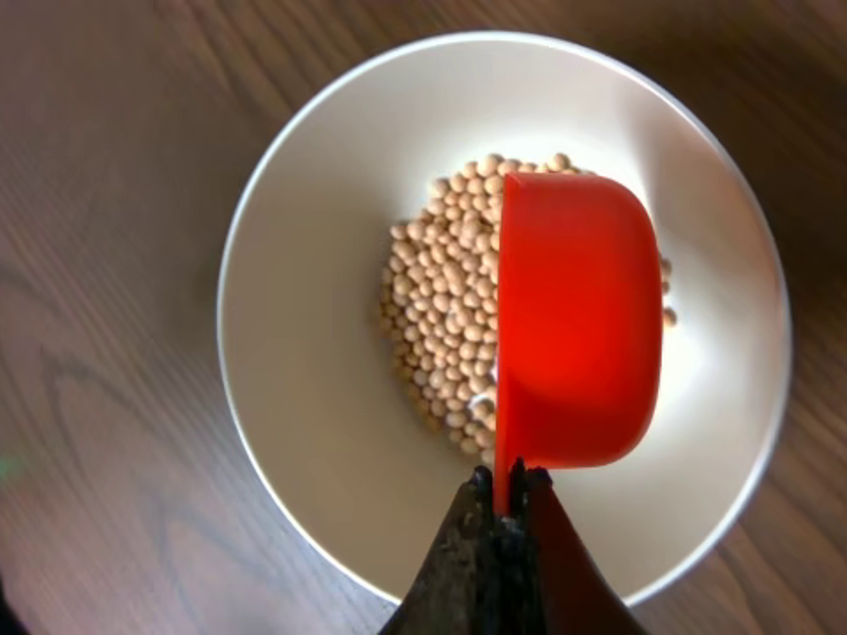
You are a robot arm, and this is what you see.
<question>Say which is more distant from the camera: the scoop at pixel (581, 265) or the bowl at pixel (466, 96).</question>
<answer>bowl</answer>
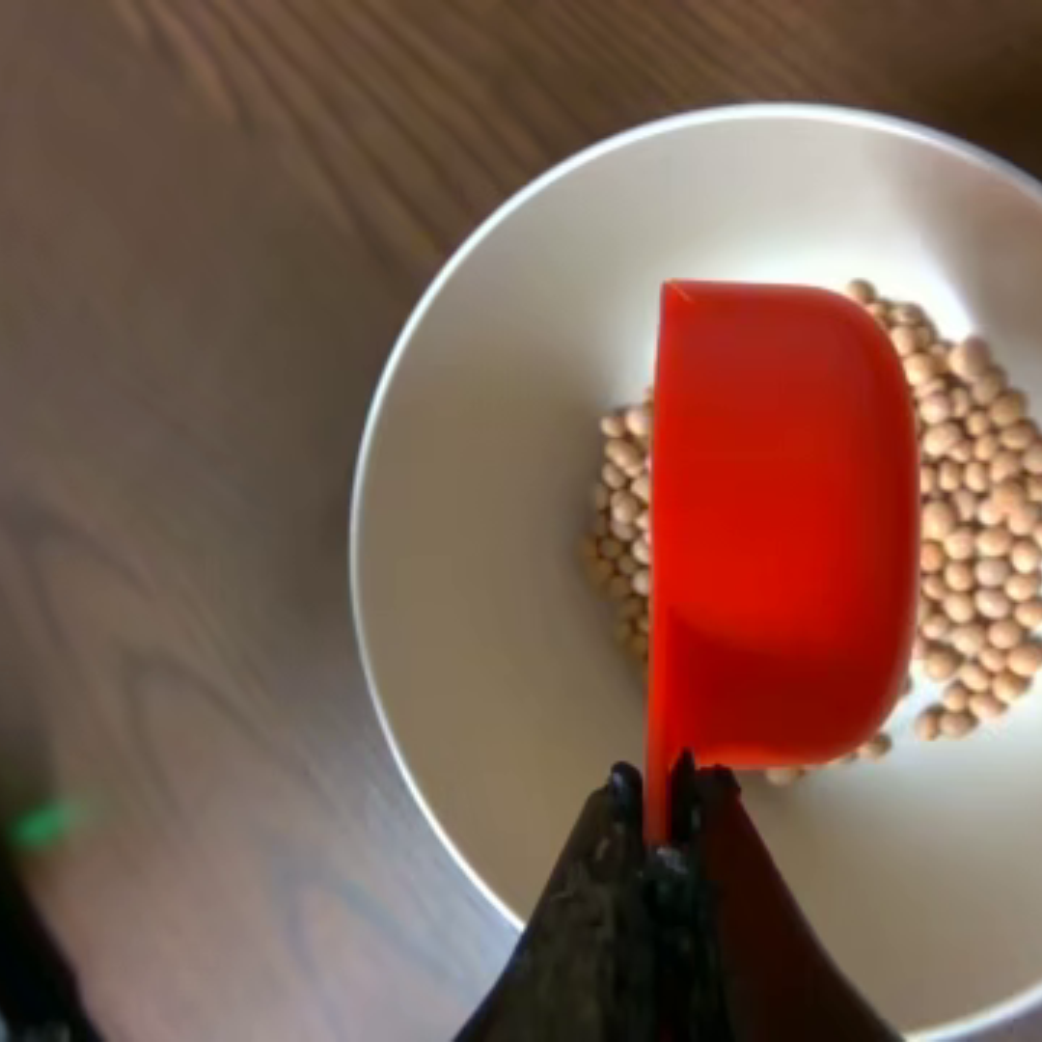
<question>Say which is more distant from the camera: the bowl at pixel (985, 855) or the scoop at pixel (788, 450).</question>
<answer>bowl</answer>
